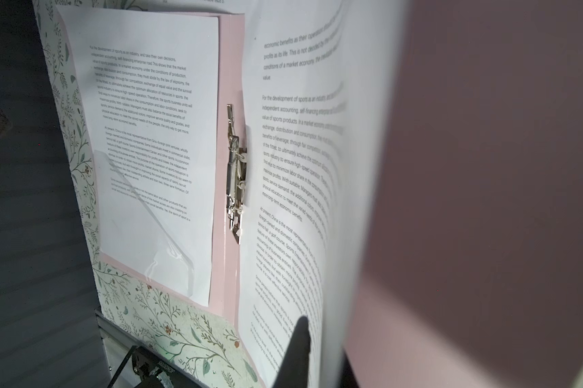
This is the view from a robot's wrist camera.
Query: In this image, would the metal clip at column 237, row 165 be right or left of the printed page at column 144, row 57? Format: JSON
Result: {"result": "right"}
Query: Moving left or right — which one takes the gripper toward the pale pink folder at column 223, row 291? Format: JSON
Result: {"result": "left"}
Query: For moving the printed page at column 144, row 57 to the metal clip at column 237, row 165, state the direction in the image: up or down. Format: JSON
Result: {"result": "down"}
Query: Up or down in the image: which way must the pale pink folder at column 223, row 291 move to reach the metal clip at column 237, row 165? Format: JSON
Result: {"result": "up"}
